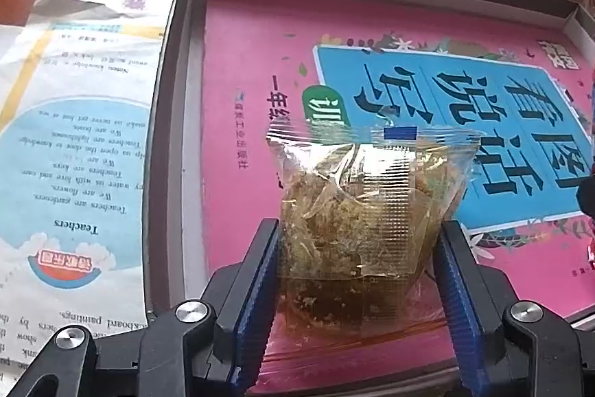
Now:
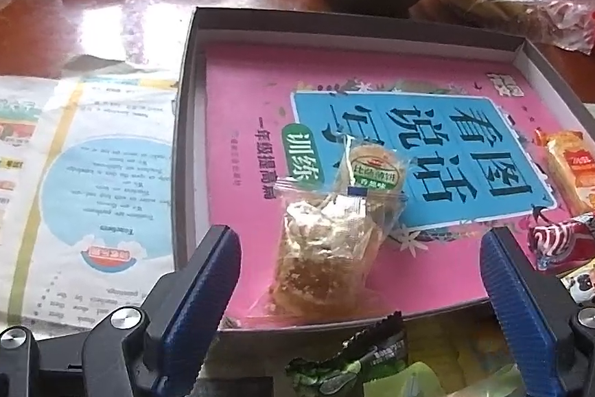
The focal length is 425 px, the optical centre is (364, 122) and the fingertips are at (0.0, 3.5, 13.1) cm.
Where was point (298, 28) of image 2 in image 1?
out of view
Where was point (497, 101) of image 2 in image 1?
[552, 72]
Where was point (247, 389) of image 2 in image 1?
out of view
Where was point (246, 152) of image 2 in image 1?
[254, 122]
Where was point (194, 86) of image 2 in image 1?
[189, 34]
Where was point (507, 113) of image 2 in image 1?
[564, 88]
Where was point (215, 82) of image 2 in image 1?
[217, 30]
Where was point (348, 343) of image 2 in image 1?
out of view
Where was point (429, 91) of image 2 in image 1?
[479, 54]
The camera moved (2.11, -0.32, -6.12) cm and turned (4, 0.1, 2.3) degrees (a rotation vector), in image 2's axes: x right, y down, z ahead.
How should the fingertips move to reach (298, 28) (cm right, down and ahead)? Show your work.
In image 1: out of view, so can't triangulate
Depth ≈ 31.2 cm
Right of the camera = (x - centre x) × depth / focal length = (298 - 364) × 31.2 / 425 = -4.8 cm
Down from the camera = (y - centre y) × depth / focal length = (28 - 122) × 31.2 / 425 = -6.9 cm
From the fingertips = (right, down, depth) - fingertips = (-4.8, -6.9, 31.2) - (0.0, 3.5, 13.1) = (-4.8, -10.4, 18.1) cm
Would the fingertips close on that exact spot? no
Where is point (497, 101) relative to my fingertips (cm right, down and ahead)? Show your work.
In image 1: (552, 72)
Lens distortion: too large to triangulate
Depth ≈ 34.4 cm
Right of the camera ≈ 11.2 cm
Down from the camera ≈ -1.7 cm
From the fingertips = (right, down, depth) - fingertips = (11.2, -1.7, 34.4) - (0.0, 3.5, 13.1) = (11.2, -5.2, 21.3) cm
Would the fingertips close on that exact spot? no
